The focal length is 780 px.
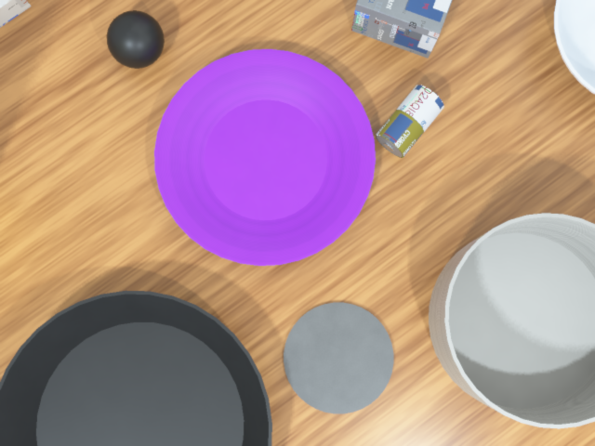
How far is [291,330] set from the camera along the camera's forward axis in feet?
2.323

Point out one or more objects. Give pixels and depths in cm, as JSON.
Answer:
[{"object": "plate", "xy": [264, 157], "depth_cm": 72.9}, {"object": "battery", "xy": [410, 121], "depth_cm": 70.4}]

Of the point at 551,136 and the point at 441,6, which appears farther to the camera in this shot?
the point at 551,136

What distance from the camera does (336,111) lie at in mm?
725

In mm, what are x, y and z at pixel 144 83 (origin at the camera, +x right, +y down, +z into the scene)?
(-146, -133, 743)

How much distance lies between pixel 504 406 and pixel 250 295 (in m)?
0.250

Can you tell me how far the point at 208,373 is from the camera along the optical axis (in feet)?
2.307

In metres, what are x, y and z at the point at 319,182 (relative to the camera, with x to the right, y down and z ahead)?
(0.020, -0.038, 0.726)

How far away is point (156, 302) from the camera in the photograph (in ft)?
2.231

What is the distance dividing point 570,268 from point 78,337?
1.482ft

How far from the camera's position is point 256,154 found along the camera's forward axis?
0.729 metres

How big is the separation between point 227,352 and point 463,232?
24.3cm

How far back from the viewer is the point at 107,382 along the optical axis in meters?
0.702

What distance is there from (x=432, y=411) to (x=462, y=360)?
5.3cm

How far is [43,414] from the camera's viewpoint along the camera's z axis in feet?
2.293

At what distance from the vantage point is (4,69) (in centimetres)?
74.5
